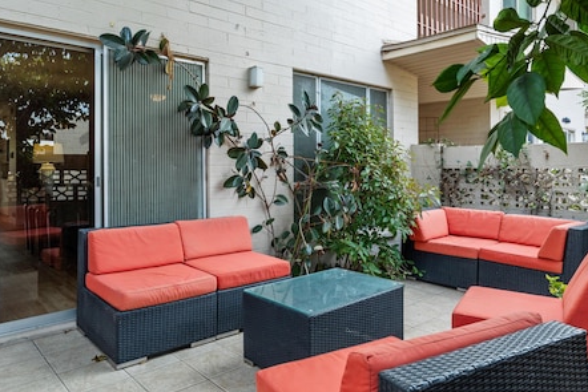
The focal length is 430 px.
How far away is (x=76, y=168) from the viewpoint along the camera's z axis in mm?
3645

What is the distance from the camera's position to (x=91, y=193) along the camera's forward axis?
12.2ft

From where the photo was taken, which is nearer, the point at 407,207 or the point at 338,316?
the point at 338,316

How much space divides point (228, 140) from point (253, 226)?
1009 millimetres

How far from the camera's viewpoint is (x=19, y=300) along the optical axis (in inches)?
136

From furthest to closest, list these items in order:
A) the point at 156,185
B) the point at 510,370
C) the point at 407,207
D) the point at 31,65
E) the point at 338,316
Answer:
the point at 407,207, the point at 156,185, the point at 31,65, the point at 338,316, the point at 510,370

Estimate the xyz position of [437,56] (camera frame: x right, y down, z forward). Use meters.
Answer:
(1.91, -1.88, 5.86)

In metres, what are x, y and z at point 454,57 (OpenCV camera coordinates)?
(2.14, -1.86, 5.87)

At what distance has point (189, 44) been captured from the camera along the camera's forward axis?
4.19 meters

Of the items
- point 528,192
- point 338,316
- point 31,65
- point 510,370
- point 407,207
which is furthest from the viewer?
point 528,192

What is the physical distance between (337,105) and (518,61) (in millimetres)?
4556

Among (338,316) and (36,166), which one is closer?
(338,316)

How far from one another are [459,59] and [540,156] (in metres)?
1.64

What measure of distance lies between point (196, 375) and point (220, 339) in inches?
23.4

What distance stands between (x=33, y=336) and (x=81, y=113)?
187 centimetres

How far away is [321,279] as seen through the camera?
330 cm

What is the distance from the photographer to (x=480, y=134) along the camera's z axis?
8.54m

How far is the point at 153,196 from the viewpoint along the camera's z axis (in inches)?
159

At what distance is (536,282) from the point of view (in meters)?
4.33

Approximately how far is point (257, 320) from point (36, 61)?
2745 mm

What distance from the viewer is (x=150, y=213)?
4.04 meters

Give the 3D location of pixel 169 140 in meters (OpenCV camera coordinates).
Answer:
(-1.22, -0.55, 4.13)

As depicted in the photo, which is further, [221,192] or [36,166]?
[221,192]
